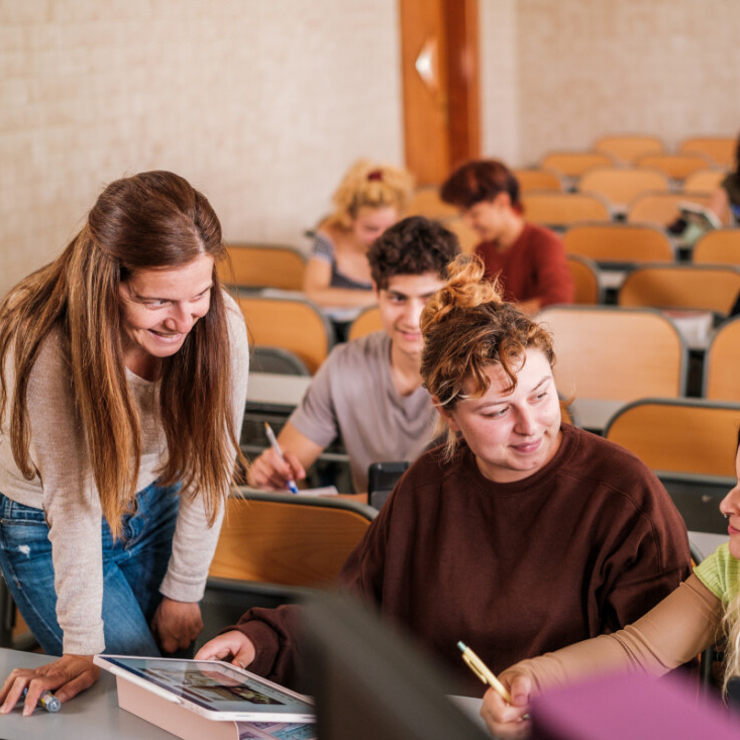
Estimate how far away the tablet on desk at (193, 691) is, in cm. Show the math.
Opposite edges: (94, 661), (313, 720)
Real size ≈ 30.4 cm
Apparent size = √((313 − 94)² + (720 − 661)²) = 227 px
Focal length ≈ 1090 px
Depth = focal length × real size / apparent size = 1090 × 30.4 / 227 = 146.0 cm
